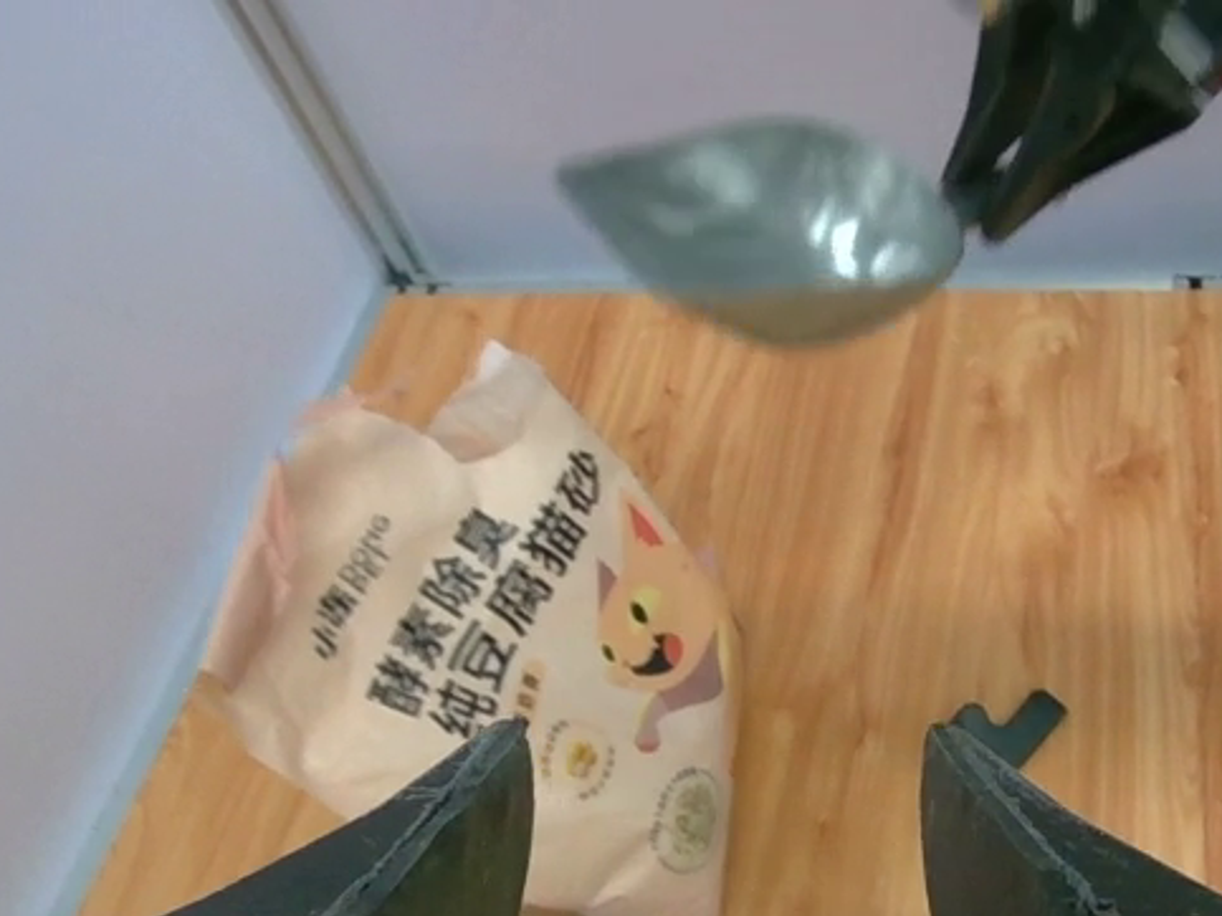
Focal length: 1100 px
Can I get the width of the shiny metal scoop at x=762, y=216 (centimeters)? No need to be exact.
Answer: It measures about 7 cm.
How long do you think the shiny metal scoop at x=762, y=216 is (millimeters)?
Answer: Around 99 mm, longest side.
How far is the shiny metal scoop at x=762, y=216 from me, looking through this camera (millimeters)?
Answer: It's 316 mm away.
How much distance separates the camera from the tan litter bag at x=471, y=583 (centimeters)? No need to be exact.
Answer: That's 48 cm.
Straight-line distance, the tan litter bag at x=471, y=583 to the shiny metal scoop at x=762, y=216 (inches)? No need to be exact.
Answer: ~9 in
